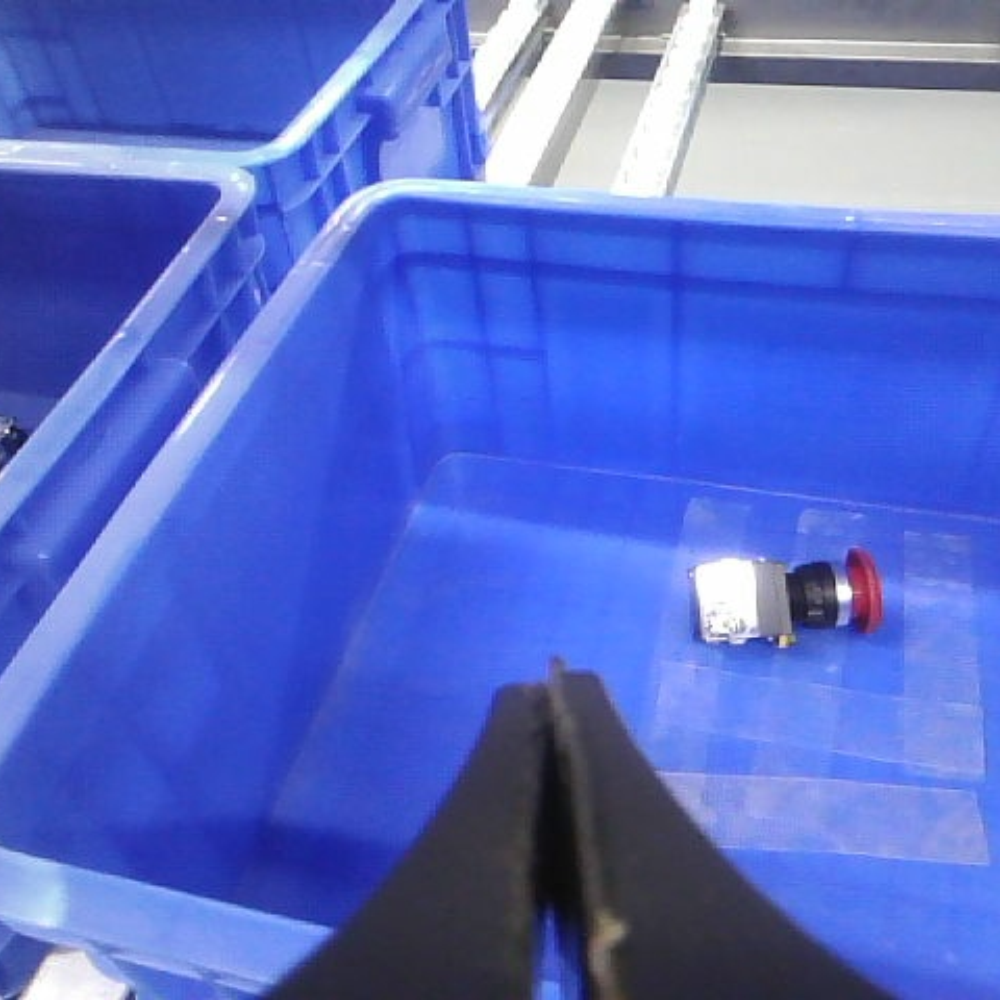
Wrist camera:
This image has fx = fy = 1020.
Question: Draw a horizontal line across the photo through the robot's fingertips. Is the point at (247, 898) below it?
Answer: yes

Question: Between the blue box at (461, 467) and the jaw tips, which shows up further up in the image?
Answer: the blue box at (461, 467)

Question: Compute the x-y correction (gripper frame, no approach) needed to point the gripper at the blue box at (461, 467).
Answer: left by 4.4cm, down by 11.8cm

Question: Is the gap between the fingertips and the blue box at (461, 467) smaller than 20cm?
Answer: no

